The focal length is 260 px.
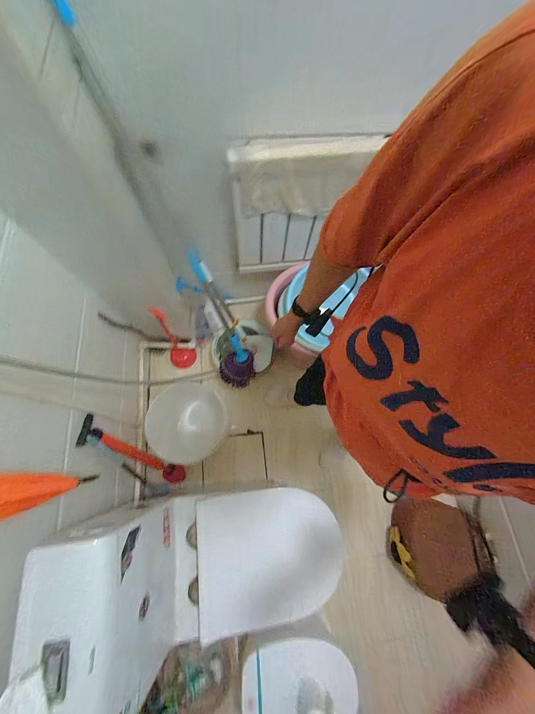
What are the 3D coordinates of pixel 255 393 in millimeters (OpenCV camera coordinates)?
(-61, 191, 1379)

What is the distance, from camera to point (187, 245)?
111.1cm

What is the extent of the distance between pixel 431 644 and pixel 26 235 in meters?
2.166

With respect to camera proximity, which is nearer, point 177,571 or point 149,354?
point 177,571

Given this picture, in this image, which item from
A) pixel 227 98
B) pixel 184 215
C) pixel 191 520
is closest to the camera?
pixel 227 98

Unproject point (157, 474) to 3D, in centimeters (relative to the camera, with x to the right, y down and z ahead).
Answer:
(-47.0, 50.4, 111.8)

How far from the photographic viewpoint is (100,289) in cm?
100.2

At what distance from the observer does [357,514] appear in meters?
1.275

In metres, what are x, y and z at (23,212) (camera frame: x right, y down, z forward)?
(-0.668, -0.396, 0.714)

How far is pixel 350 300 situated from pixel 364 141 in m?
0.587

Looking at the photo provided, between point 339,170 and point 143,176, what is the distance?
606mm

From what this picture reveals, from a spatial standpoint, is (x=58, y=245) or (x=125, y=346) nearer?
(x=58, y=245)

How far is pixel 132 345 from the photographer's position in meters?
1.246

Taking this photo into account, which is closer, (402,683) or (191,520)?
(191,520)

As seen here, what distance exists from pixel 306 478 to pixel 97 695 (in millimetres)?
935

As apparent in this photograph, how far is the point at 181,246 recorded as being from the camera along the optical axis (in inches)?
43.30

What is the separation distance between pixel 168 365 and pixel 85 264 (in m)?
0.640

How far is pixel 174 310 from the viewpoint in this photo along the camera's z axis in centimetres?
128.7

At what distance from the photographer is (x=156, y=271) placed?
1.126 m

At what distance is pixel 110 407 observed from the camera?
3.473 ft

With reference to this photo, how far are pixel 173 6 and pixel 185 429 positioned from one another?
1.298 m

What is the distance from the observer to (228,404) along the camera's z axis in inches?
53.19

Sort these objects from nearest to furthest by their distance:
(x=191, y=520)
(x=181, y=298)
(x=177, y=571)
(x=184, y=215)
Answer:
(x=177, y=571)
(x=191, y=520)
(x=184, y=215)
(x=181, y=298)
